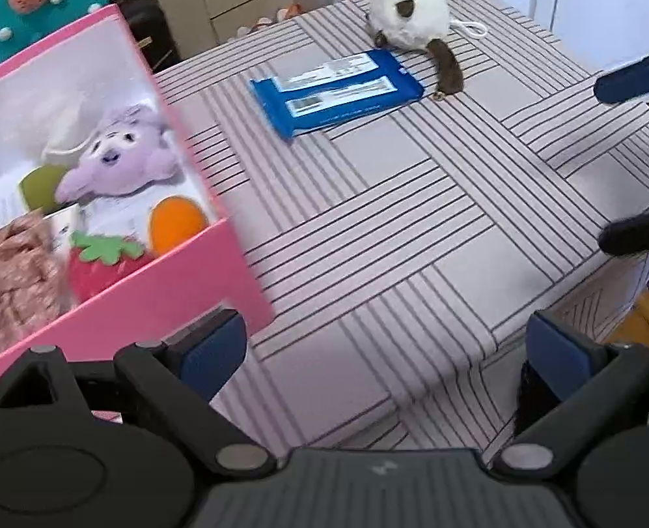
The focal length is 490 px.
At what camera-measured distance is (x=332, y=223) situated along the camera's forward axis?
1.111 feet

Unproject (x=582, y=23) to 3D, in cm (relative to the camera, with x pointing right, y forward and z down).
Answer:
(51.8, 79.4, -47.9)

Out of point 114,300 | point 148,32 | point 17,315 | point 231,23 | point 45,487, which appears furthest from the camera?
point 231,23

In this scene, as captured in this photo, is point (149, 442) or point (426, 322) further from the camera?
point (426, 322)

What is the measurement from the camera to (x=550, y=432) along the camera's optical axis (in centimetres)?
6.6

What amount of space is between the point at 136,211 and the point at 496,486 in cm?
35.8

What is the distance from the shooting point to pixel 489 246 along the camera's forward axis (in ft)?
1.020

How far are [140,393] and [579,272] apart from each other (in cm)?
28.9

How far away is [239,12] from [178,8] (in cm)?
17.9

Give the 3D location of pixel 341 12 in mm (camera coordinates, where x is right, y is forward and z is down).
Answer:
(14, 481, -272)

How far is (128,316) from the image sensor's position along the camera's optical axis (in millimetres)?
218

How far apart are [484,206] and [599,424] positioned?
278 millimetres

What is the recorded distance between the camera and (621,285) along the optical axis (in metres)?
0.330

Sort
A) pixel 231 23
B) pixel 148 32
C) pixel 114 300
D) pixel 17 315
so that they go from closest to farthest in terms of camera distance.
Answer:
pixel 114 300
pixel 17 315
pixel 148 32
pixel 231 23

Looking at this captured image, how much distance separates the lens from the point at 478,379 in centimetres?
28.6

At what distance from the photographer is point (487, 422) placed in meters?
0.314

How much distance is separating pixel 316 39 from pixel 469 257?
288 mm

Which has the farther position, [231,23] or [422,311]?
[231,23]

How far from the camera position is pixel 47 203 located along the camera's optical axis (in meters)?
0.350

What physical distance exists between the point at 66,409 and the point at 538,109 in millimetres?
405

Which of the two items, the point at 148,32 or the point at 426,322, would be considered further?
the point at 148,32

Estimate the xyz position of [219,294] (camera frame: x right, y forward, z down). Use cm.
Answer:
(-5.4, 24.7, 1.6)

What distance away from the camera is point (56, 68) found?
360 mm
